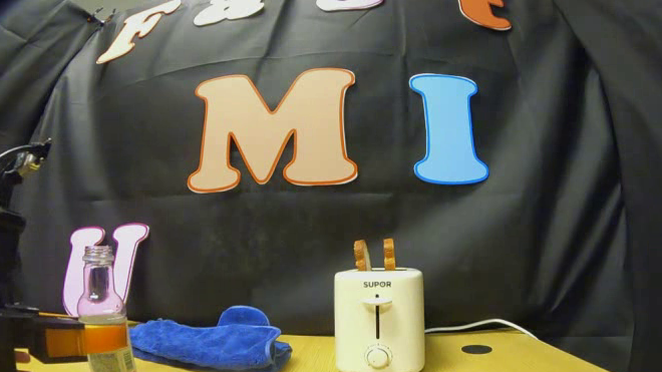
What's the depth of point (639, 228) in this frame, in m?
About 0.45 m.
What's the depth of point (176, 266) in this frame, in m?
About 0.69 m.
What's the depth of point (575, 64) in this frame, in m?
About 0.65 m.
